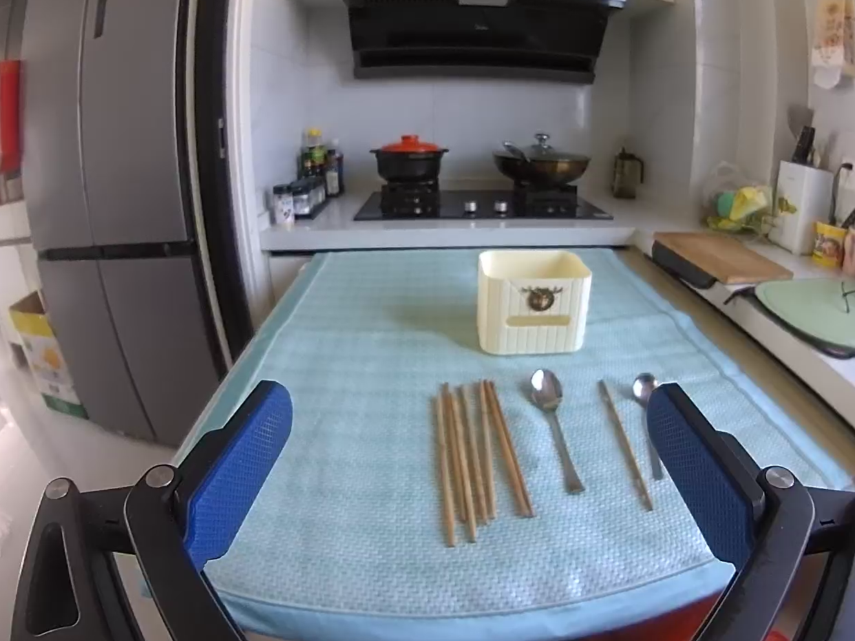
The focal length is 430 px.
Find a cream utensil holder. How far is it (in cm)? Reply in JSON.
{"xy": [533, 295], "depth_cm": 58.4}
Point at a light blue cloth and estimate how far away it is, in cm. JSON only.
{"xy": [338, 555], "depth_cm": 29.1}
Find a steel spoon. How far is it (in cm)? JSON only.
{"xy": [544, 385], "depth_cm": 51.6}
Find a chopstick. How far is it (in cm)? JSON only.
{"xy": [441, 438], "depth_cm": 44.8}
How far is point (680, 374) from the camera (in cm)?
55.3
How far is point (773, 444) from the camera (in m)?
0.388
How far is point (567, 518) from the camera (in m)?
0.337
